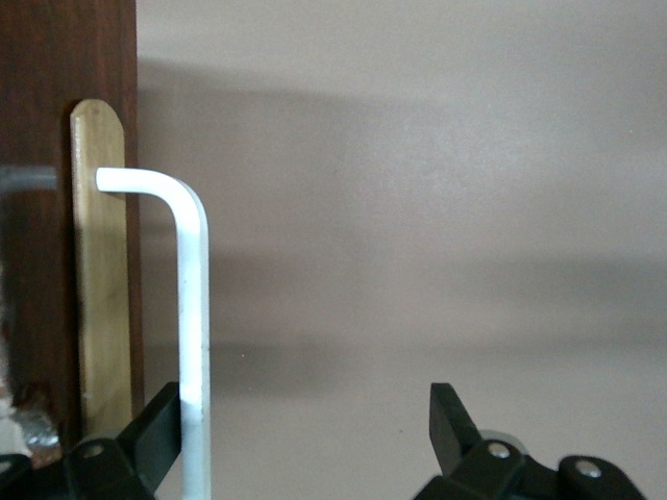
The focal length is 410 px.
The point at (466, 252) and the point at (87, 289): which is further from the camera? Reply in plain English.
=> Comparing the point at (87, 289) and the point at (466, 252), the more distant object is the point at (466, 252).
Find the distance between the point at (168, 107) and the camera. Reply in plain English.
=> The camera's distance to the point at (168, 107) comes out to 0.267 m.
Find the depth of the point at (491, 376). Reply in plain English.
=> The z-distance from the camera to the point at (491, 376) is 0.289 m.
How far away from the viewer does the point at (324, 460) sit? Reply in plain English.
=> From where the picture was taken, the point at (324, 460) is about 0.291 m away.
